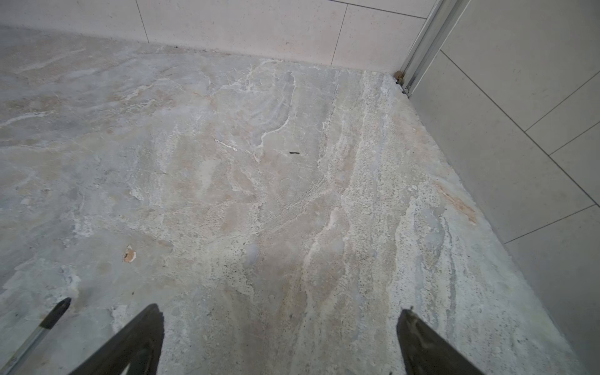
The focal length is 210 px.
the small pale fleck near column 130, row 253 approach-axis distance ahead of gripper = 6 cm
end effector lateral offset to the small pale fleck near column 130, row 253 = left by 12 cm
